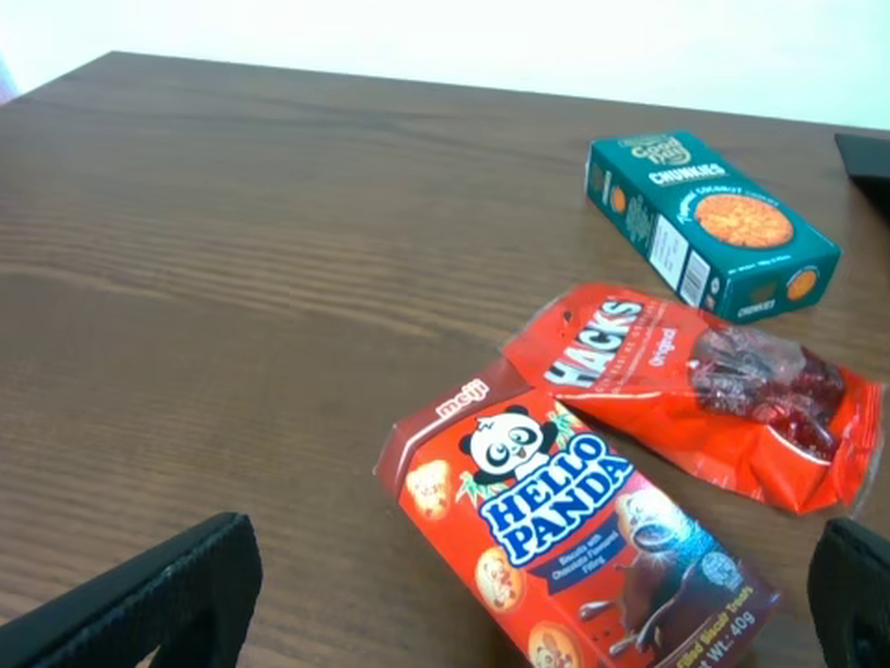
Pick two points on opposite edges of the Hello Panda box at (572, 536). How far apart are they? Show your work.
Real span ~ 7.2 cm
Edge pixels: (497, 623), (633, 466)
Span in the image = sqrt((633 - 497)**2 + (623 - 466)**2) = 208 px
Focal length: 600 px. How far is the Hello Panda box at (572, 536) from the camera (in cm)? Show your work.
Depth = focal length * real span / span in the image = 600 * 7.2 / 208 = 20.8 cm
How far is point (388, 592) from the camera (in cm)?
22.8
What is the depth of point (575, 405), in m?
0.247
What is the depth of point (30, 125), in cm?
49.9
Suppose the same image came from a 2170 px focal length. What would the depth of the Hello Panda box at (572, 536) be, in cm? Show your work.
Depth = focal length * real span / span in the image = 2170 * 7.2 / 208 = 75.1 cm
